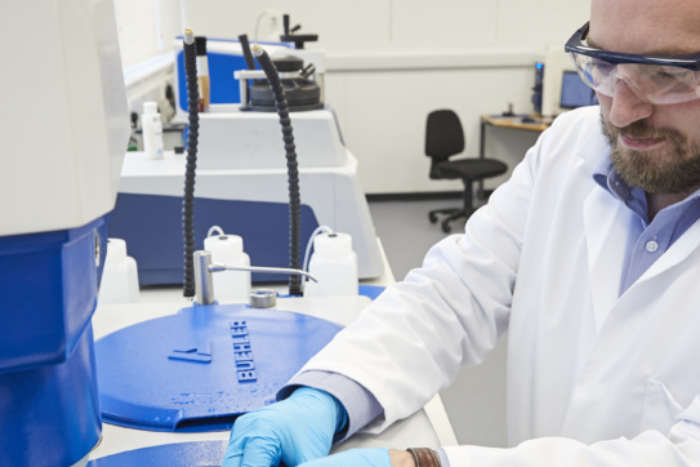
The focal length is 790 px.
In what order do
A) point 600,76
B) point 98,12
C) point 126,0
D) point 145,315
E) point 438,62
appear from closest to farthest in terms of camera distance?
1. point 98,12
2. point 600,76
3. point 145,315
4. point 126,0
5. point 438,62

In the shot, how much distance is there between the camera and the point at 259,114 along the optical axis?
1.84 m

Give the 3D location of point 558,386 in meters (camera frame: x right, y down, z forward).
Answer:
(0.29, 0.22, 1.09)

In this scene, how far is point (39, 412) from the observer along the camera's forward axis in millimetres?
527

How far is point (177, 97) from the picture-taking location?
4.36 metres

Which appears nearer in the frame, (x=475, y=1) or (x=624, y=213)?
(x=624, y=213)

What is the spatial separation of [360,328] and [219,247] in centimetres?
45

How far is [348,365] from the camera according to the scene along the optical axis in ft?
2.99

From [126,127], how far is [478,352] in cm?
77

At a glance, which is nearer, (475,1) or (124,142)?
(124,142)

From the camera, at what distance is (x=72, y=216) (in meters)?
0.46

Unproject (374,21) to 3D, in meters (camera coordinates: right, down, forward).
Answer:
(0.21, -1.76, 6.71)

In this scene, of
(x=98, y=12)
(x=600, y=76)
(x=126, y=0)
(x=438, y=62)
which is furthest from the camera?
(x=438, y=62)

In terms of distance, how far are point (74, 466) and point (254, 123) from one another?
1273 mm

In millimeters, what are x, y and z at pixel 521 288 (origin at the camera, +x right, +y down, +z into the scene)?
(259, 84, 1180)

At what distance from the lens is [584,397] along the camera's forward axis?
996 mm

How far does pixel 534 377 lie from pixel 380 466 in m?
0.45

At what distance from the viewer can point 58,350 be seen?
0.50 m

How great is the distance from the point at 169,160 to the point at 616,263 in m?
1.14

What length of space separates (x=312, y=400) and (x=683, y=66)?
21.6 inches

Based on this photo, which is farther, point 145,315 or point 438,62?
point 438,62

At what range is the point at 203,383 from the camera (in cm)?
95

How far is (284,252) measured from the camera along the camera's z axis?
1.77 meters
